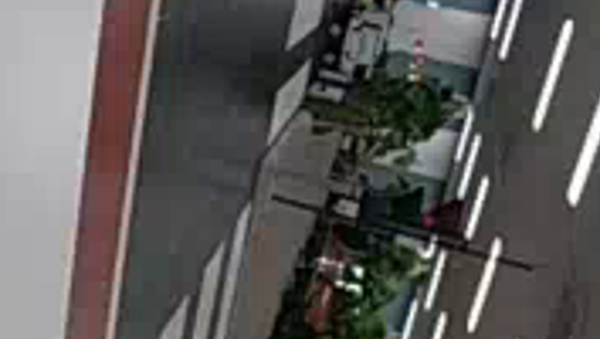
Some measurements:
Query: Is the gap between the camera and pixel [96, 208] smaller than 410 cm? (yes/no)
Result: Yes
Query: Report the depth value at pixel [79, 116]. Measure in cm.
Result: 53.3 cm
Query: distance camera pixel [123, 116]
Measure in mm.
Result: 3095 mm
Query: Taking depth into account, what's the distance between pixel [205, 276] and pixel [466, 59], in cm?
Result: 948.9 cm
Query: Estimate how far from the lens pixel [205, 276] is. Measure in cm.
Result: 548.2 cm
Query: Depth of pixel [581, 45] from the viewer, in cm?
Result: 758.1 cm
